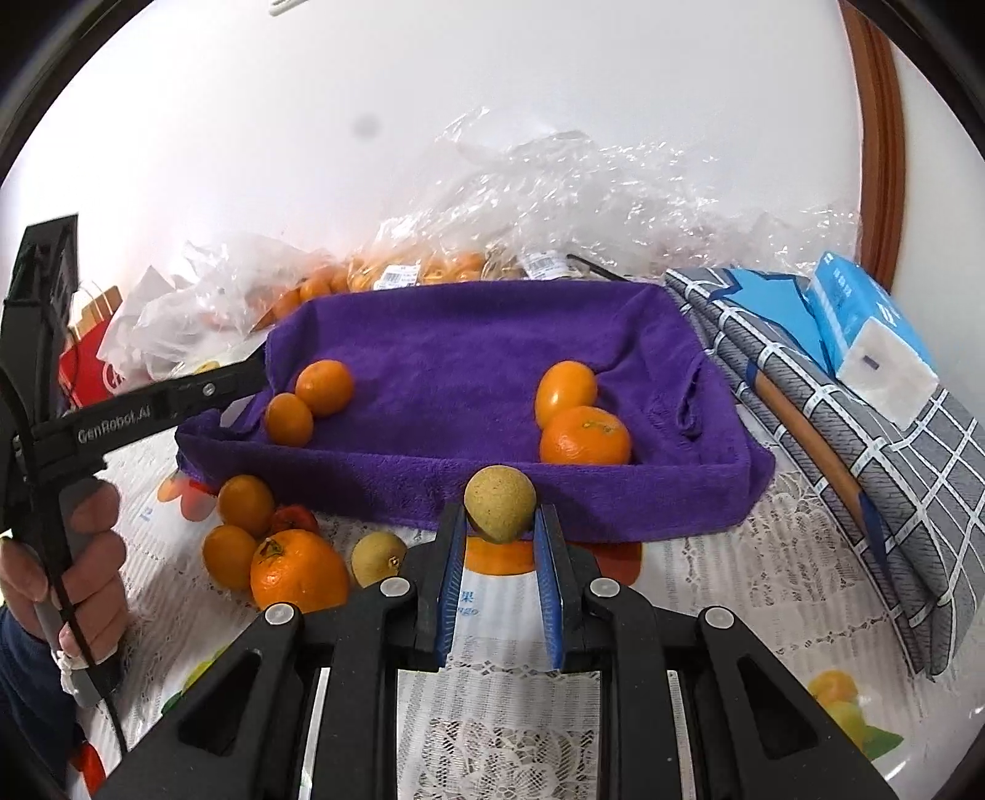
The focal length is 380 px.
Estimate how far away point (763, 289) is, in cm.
25.2
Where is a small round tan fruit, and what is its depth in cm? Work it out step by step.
Location: (500, 498)
Opposite edges: (500, 465), (500, 543)
Size in pixels = 543 - 465 = 78 px
Real size ≈ 2.5 cm
Depth = focal length · real size / size in pixels = 380 · 2.5 / 78 = 12.2 cm
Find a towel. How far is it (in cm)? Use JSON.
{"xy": [446, 365], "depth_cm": 26.8}
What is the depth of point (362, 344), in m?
0.311
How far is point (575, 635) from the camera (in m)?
0.064
